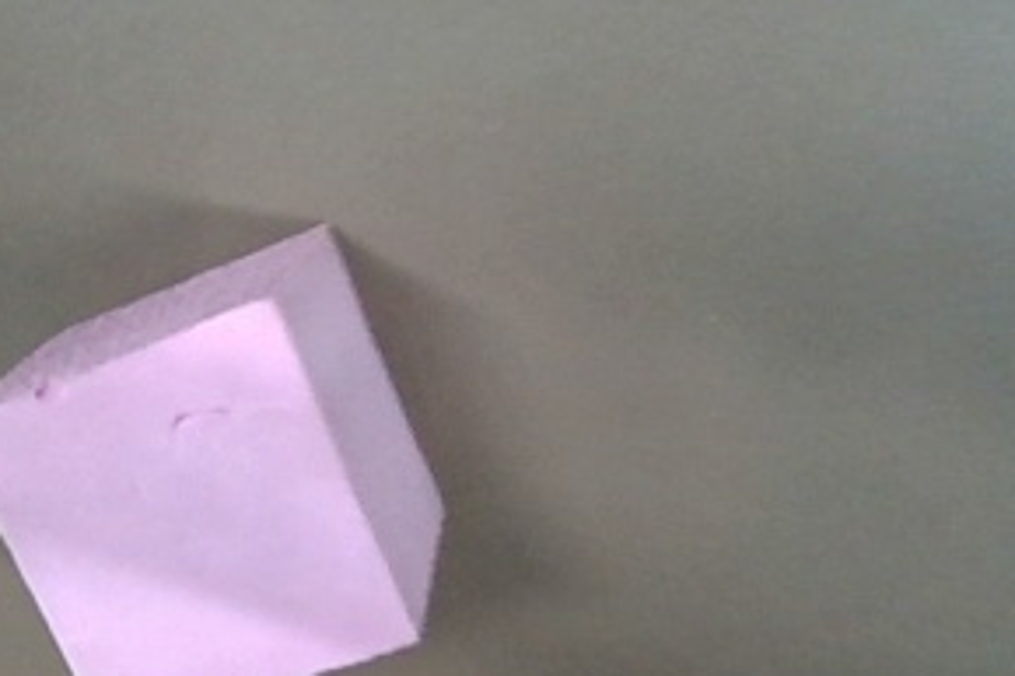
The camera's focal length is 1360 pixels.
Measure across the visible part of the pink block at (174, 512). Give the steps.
Real size ≈ 7.7 cm
Edges: (21, 576), (406, 417)
Apparent size = √((406 − 21)² + (576 − 417)²) = 417 px
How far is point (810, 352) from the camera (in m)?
0.260
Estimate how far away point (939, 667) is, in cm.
28.1
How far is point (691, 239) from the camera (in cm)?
25.5
